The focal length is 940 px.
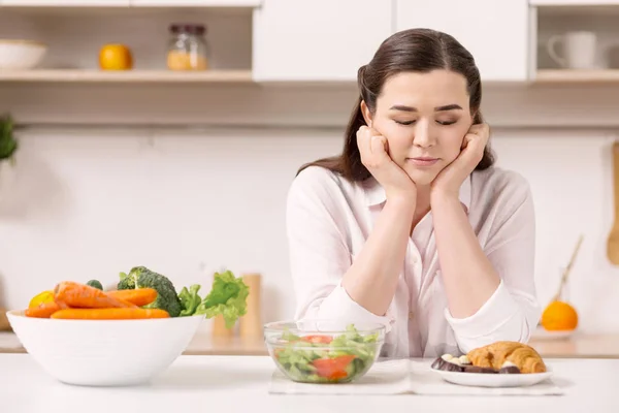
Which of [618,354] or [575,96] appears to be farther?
[575,96]

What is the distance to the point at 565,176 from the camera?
9.29 ft

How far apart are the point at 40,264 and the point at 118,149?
431 millimetres

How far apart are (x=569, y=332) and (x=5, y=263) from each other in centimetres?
171

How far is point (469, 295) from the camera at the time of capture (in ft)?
5.03

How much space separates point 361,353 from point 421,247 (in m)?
0.63

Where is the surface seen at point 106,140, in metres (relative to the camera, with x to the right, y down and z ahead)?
(-0.63, -0.20, 2.90)

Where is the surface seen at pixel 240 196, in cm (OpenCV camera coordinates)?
(-21, -3, 289)

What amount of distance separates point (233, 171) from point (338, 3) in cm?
63

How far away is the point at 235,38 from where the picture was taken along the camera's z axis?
2.86 m

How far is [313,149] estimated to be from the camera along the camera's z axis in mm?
2869

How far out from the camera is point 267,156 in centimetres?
288

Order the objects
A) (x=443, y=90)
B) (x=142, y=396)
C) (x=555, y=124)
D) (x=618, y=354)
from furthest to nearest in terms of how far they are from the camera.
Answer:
1. (x=555, y=124)
2. (x=618, y=354)
3. (x=443, y=90)
4. (x=142, y=396)

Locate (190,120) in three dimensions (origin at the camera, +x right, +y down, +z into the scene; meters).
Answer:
(-0.37, -0.27, 2.89)

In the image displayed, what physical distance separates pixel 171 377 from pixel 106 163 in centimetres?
176

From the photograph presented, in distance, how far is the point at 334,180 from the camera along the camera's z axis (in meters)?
1.76

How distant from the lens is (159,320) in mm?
1146

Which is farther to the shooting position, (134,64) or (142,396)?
(134,64)

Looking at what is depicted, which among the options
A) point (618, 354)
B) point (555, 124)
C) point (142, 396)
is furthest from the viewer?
point (555, 124)

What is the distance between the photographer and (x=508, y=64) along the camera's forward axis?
8.38 ft

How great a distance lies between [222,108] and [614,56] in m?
1.19

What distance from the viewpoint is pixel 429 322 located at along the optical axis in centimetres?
170

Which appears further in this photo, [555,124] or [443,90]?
[555,124]
